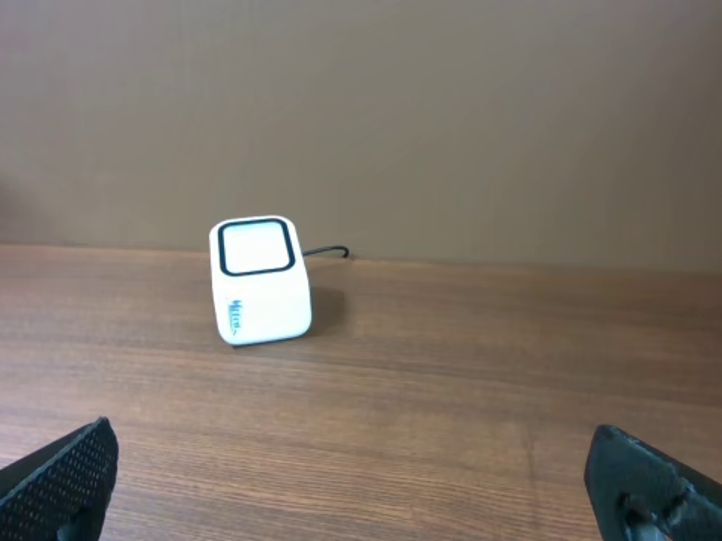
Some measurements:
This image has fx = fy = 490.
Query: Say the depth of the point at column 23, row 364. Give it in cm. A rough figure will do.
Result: 45 centimeters
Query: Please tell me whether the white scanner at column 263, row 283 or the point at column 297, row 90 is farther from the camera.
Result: the point at column 297, row 90
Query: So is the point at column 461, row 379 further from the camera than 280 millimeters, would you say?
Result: yes
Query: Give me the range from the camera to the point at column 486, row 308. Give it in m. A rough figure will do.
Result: 0.53 meters
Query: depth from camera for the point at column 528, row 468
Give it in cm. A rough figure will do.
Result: 34 centimeters
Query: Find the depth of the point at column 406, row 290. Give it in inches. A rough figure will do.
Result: 23 inches
